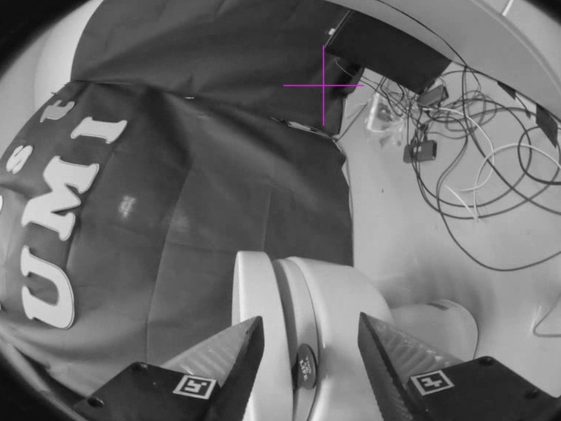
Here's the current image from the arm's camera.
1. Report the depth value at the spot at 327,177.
1014 millimetres
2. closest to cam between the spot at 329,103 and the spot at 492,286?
The spot at 492,286
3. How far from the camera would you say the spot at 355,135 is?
1011 millimetres
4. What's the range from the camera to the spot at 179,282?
654 millimetres
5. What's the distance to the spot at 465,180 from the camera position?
404 millimetres
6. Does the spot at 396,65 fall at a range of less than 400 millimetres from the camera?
No
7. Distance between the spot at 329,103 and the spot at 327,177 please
524 millimetres
